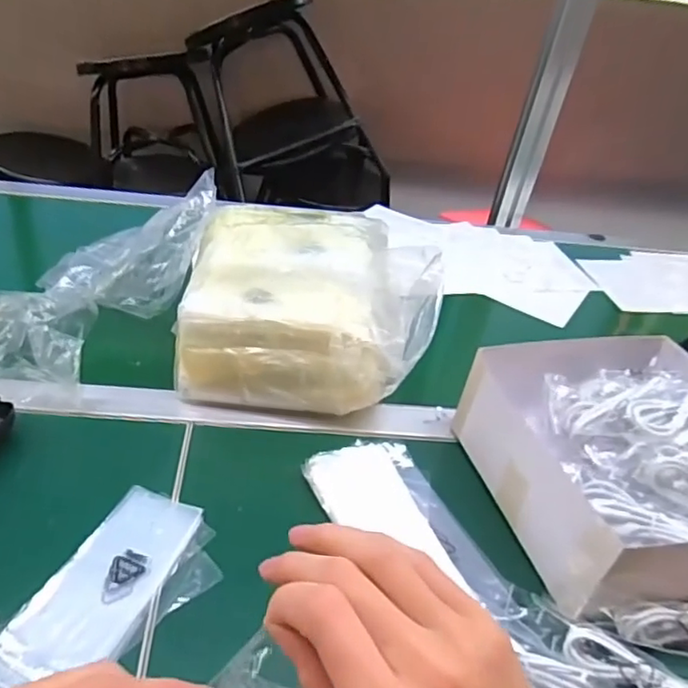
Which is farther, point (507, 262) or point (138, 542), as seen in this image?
point (507, 262)

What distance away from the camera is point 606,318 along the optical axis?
0.820 meters

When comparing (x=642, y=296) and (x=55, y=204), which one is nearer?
(x=642, y=296)

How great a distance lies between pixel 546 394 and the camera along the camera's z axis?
0.575 m

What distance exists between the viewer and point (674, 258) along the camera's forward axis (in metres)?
0.954

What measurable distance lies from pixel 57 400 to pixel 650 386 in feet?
1.705

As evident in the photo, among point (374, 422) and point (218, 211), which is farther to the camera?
point (218, 211)

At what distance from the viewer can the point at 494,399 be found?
1.700ft

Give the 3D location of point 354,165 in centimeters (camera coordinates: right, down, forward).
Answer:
(2.5, -50.5, 171.0)

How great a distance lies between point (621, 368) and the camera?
563 mm

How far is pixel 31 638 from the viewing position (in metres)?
0.378

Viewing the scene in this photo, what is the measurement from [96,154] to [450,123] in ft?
3.149

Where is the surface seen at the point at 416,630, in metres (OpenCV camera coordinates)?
(0.025, 0.099, 0.214)

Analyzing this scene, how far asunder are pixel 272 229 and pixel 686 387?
1.285ft

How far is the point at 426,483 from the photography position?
52.9 centimetres

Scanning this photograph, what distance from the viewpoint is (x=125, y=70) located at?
1397 mm

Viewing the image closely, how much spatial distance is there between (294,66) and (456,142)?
50.1 centimetres

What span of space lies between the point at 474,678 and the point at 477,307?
61.9 centimetres

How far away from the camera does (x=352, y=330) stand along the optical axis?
522mm

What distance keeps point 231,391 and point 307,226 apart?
18.4 cm

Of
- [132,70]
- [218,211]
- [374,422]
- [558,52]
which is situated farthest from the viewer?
[132,70]

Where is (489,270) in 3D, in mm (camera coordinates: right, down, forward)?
(194, -99, 837)

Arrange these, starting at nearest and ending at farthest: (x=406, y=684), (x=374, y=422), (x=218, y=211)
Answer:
(x=406, y=684), (x=374, y=422), (x=218, y=211)
